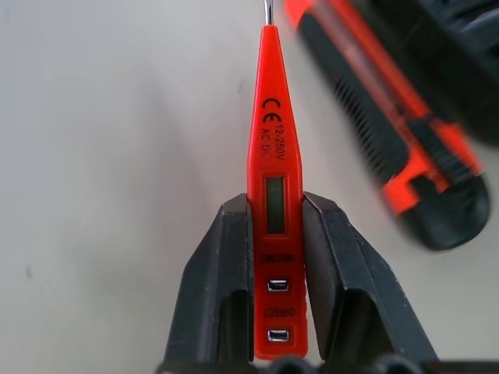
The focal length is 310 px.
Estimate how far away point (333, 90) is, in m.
0.143
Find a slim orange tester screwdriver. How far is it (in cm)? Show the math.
Location: (271, 155)
Endpoints: (247, 192), (302, 190)
Apparent size = sqrt((302 - 247)^2 + (192 - 190)^2) = 55 px
True size ≈ 1.5 cm
Distance = focal length * true size / apparent size = 310 * 1.5 / 55 = 8.5 cm
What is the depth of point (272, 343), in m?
0.088
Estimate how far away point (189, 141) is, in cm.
13.0
